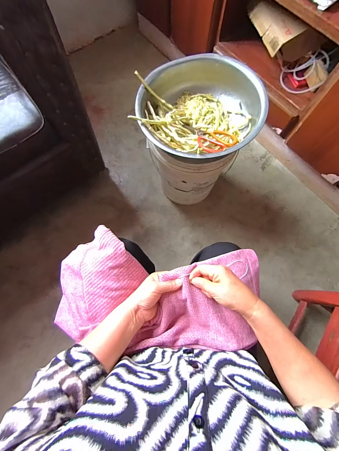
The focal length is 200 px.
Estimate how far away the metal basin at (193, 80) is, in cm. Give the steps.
Edges: (134, 105), (268, 105)
True size ≈ 38.2 cm
Size in pixels = 268 - 134 = 134 px
Depth = focal length × true size / size in pixels = 200 × 38.2 / 134 = 57.0 cm
